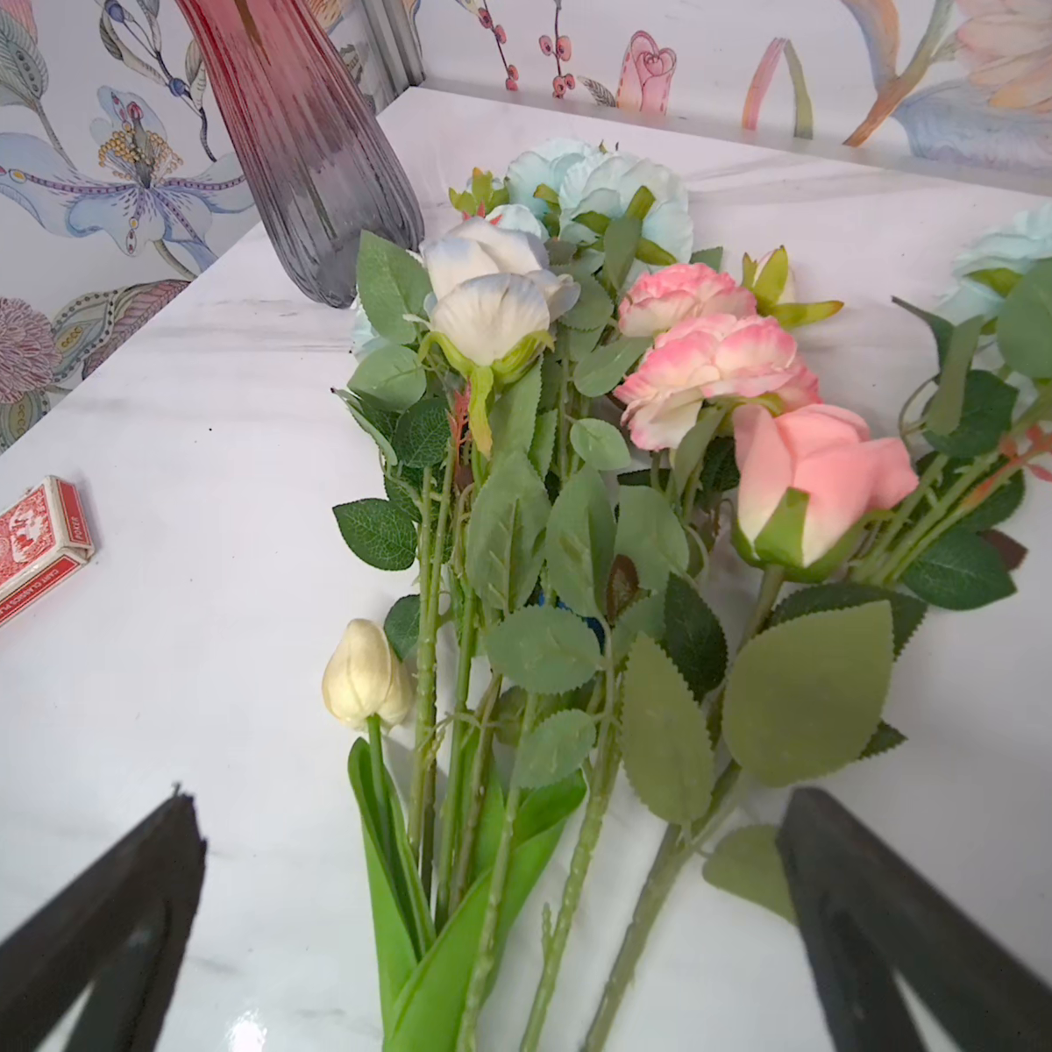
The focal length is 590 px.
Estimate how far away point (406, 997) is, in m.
0.176
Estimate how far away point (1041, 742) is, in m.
0.196
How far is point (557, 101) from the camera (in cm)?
51.1
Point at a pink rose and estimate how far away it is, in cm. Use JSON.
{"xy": [721, 356], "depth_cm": 22.1}
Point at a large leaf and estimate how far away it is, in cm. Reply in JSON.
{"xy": [814, 670], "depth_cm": 19.8}
